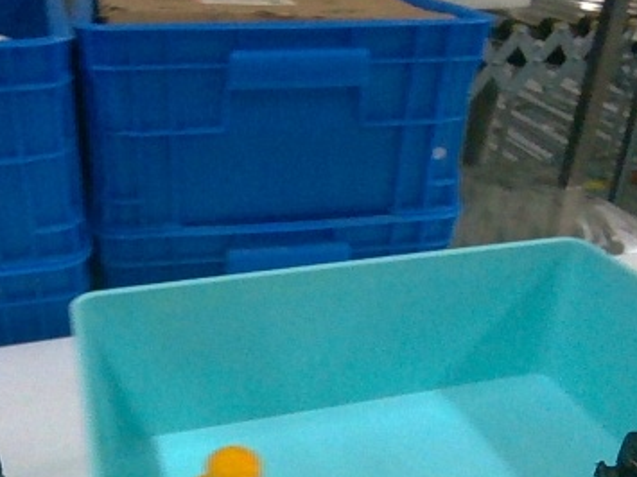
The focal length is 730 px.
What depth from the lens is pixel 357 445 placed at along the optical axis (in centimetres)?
42.9

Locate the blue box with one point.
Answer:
(374, 312)

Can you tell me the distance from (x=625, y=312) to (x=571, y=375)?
63 millimetres

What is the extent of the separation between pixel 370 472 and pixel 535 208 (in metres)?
1.168

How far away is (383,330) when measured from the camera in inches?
17.83

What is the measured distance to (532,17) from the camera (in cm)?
163.5

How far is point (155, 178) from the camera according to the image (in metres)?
0.562

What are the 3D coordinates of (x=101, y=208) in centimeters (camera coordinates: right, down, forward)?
(-17.4, -2.4, 56.7)

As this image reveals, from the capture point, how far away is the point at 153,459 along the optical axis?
0.402 metres

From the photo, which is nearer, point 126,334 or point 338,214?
point 126,334

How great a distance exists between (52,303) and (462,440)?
312 mm

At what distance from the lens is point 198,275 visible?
1.972 feet

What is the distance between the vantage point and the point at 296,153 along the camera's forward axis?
23.21 inches

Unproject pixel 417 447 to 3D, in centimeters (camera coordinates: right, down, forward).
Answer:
(5.8, 12.5, 43.1)

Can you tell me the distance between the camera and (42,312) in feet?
1.742

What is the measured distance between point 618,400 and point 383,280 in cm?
15.7

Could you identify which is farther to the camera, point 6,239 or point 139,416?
point 6,239

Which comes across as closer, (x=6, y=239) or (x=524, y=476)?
(x=524, y=476)
